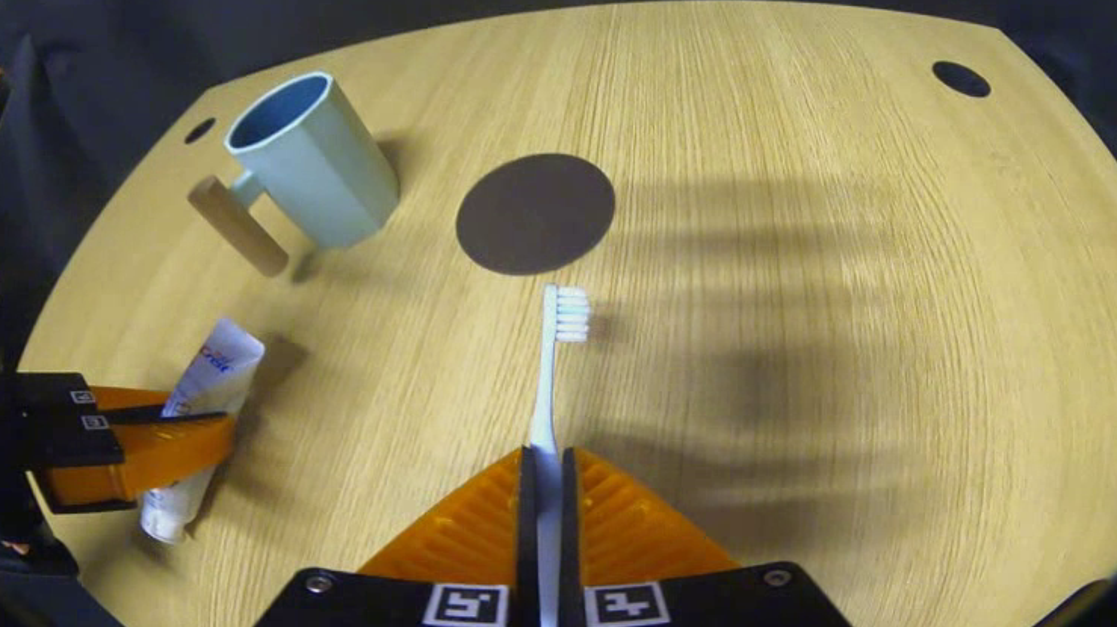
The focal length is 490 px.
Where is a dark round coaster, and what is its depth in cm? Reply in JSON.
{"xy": [540, 206], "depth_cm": 27.0}
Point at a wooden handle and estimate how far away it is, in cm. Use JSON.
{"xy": [210, 198], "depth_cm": 20.3}
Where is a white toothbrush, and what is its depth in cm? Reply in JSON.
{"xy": [567, 304], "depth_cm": 17.8}
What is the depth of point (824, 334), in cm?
18.5
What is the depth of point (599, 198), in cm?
26.4
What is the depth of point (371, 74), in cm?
44.7
